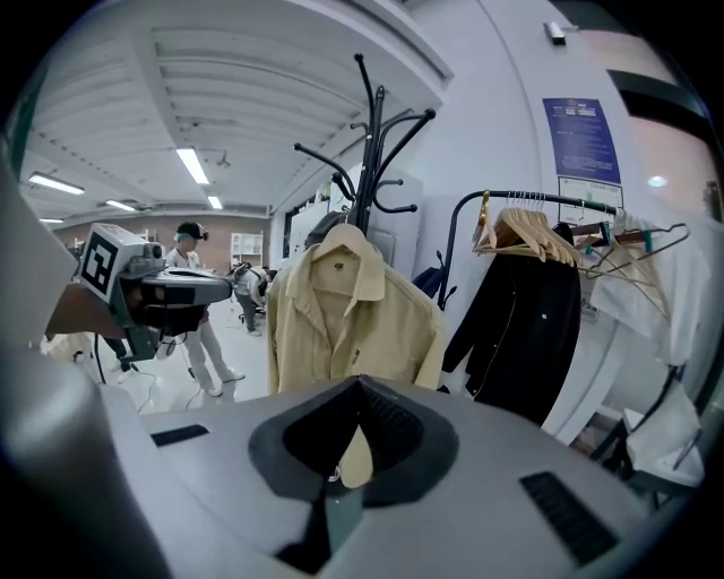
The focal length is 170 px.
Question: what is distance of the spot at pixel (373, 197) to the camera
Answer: Approximately 390 millimetres

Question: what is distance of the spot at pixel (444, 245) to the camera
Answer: Approximately 848 millimetres

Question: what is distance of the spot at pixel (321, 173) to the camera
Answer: Approximately 2159 millimetres

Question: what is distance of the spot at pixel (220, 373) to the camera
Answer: Approximately 1387 millimetres

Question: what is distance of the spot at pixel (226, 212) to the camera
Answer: Approximately 3799 millimetres

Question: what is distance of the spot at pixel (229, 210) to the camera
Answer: Approximately 3825 millimetres

